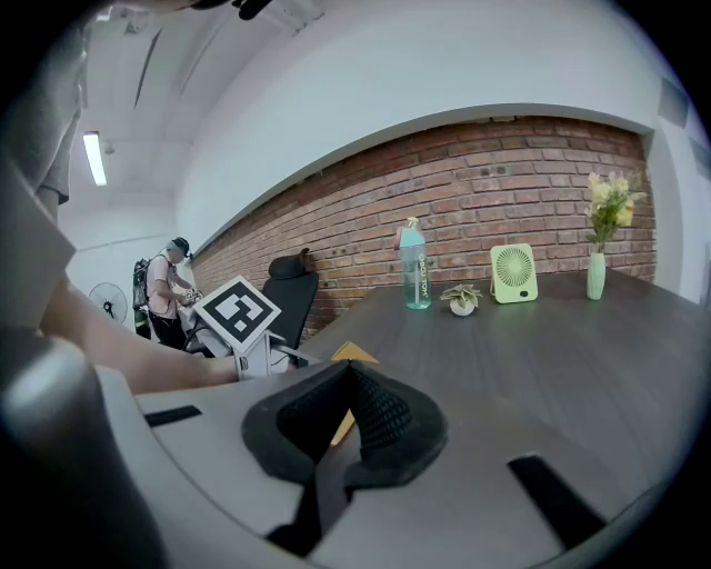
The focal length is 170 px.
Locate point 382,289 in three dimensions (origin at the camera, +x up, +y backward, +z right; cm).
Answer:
(-4.1, -79.5, 13.5)

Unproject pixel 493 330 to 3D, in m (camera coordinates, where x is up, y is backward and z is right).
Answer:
(-0.107, -0.292, 0.300)

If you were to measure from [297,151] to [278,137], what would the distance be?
0.228m

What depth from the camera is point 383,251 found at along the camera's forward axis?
81.1cm

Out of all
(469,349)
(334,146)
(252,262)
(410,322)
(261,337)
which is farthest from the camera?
(252,262)

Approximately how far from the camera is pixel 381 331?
41.2cm

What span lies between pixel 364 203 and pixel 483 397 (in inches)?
33.06

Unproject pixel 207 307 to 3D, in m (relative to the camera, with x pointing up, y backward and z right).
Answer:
(-0.024, -0.124, -0.136)

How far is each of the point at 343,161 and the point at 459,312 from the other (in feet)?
2.893

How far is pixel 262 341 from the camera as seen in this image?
0.479 feet

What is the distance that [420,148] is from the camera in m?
0.605

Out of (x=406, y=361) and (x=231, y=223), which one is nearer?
(x=406, y=361)

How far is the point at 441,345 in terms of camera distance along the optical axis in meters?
0.304

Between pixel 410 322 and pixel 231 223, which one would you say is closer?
pixel 410 322

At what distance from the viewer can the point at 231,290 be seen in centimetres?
15.1

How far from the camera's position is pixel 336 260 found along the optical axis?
0.954m

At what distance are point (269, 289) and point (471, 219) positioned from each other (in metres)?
1.182

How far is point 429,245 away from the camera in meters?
0.705

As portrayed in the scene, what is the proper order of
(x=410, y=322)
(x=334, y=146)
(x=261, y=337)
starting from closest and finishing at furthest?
(x=261, y=337)
(x=410, y=322)
(x=334, y=146)

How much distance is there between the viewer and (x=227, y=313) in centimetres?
13.5

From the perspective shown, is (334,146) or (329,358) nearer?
(329,358)

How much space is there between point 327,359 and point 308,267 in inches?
26.17

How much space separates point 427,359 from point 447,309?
228 millimetres
